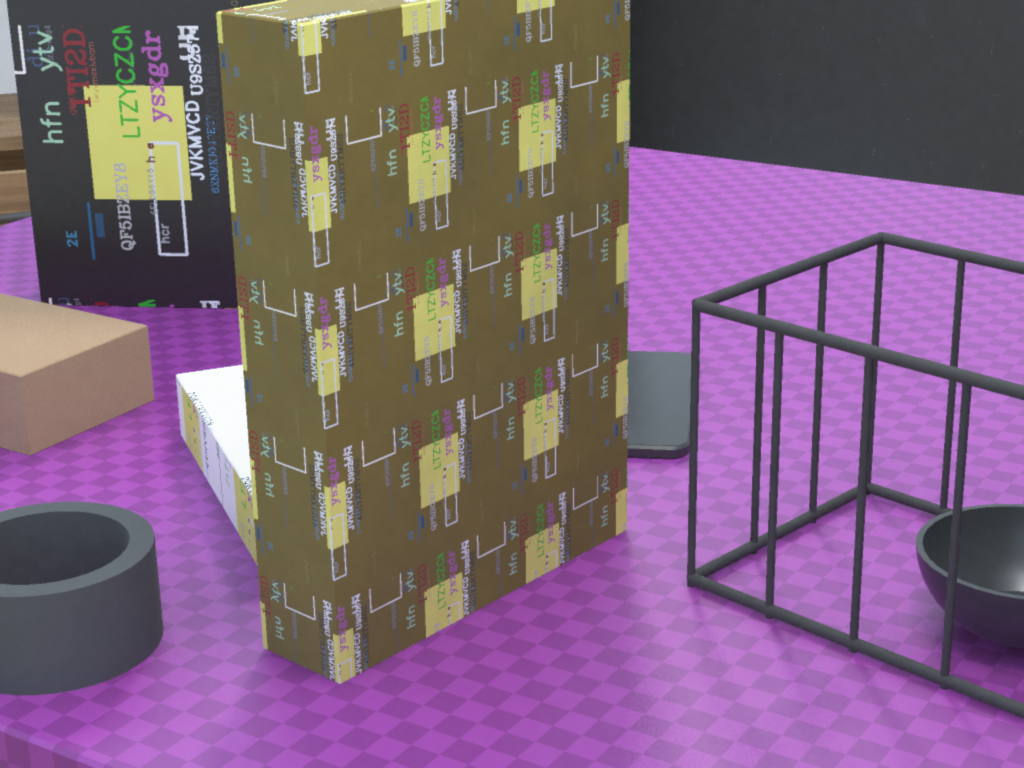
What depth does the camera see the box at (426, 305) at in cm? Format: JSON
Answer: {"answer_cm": 77.8}
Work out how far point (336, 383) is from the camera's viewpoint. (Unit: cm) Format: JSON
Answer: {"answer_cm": 74.6}
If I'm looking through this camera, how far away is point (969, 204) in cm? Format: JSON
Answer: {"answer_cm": 151.6}
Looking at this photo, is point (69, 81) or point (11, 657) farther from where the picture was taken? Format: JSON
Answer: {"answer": "point (69, 81)"}
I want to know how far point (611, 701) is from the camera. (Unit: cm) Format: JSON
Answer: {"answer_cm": 77.4}
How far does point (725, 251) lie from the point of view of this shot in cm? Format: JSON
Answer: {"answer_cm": 139.9}
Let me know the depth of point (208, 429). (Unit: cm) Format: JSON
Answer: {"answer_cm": 97.5}
